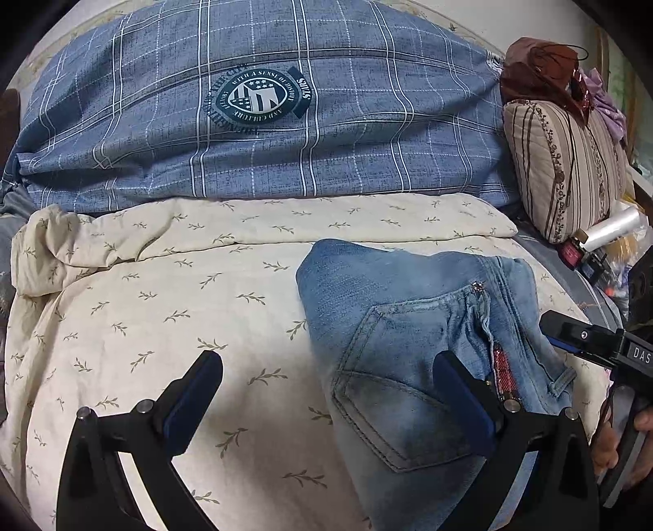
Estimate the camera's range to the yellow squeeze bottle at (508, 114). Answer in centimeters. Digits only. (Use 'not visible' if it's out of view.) not visible
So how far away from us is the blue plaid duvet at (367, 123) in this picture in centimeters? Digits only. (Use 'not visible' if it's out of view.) 32.9
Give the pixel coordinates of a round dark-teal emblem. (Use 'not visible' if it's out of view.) (256, 98)
